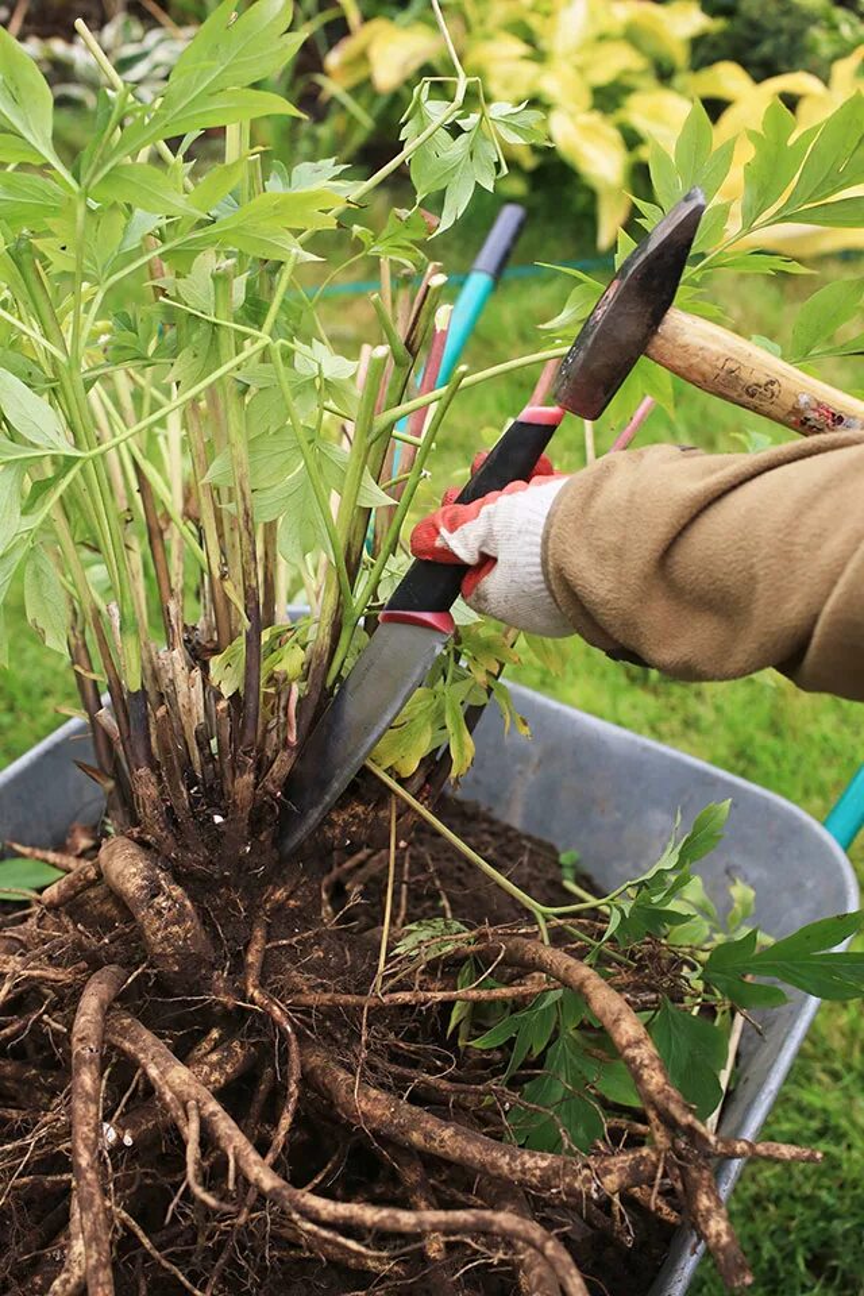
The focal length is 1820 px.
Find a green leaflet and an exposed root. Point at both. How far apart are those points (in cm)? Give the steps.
Green leaflet: pixel (450, 158), depth ≈ 119.2 cm
Exposed root: pixel (469, 1141), depth ≈ 115.1 cm
Gap across the image ≈ 63.2 cm
Depth gap = 119.2 - 115.1 = 4.1 cm
Distance = sqrt(gap across the image^2 + depth gap^2) = sqrt(63.2^2 + 4.1^2) = 63.3 cm
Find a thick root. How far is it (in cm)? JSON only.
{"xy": [161, 915], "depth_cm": 122.2}
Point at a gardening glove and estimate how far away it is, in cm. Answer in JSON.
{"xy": [500, 550], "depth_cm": 114.2}
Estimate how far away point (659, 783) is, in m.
1.589
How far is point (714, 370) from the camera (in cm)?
113.9
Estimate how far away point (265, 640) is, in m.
1.256
